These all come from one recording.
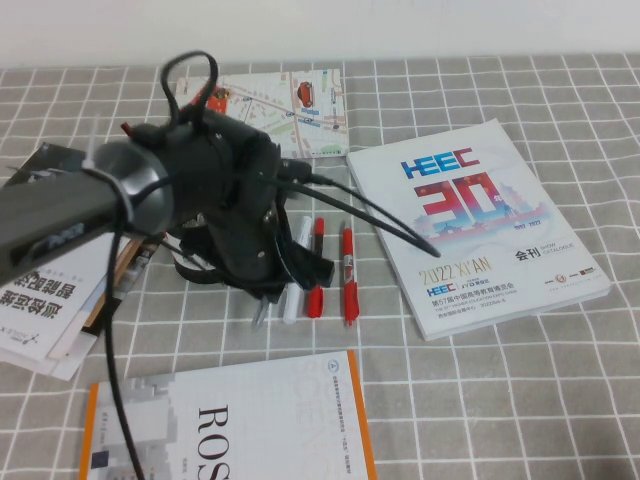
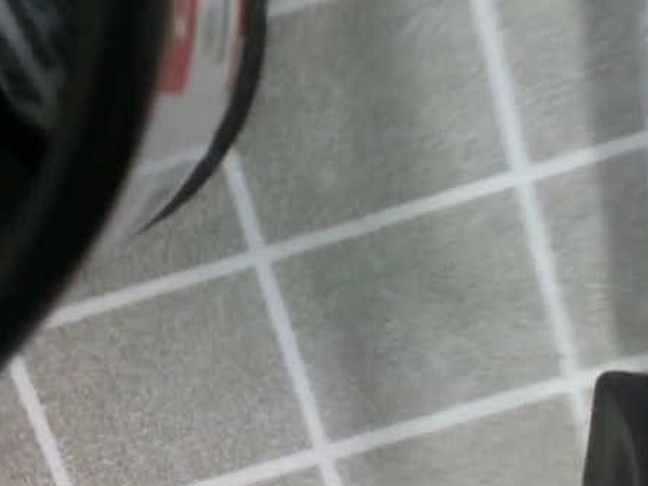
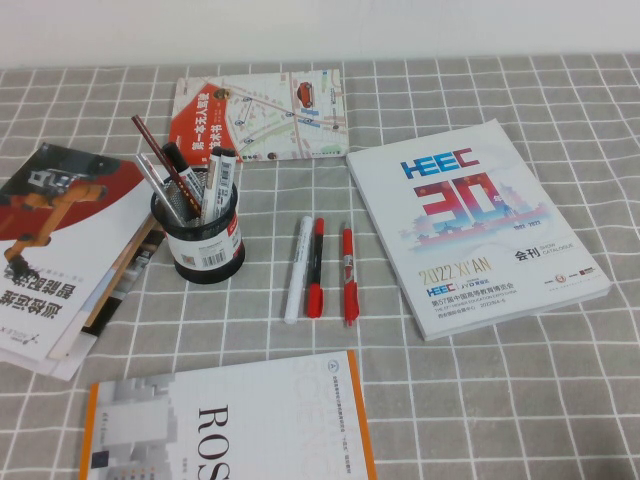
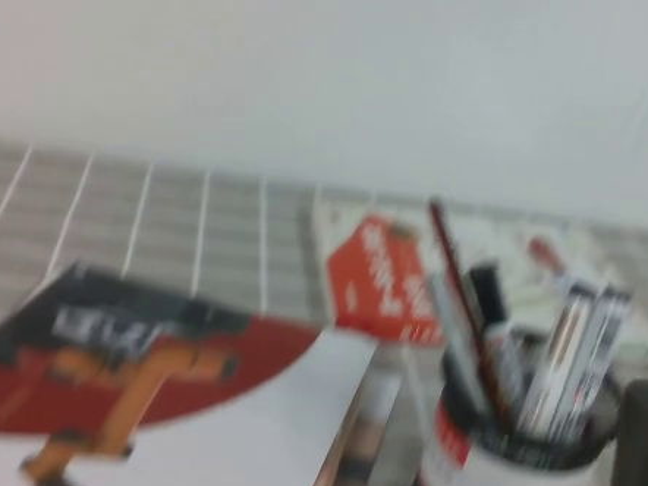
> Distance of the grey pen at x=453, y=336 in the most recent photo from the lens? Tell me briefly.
The grey pen at x=453, y=336 in the most recent photo sits about 44.0 centimetres away.
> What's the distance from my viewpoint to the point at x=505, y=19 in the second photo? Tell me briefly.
Roughly 14.8 centimetres.
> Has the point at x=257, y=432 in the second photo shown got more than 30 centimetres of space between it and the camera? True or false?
False.
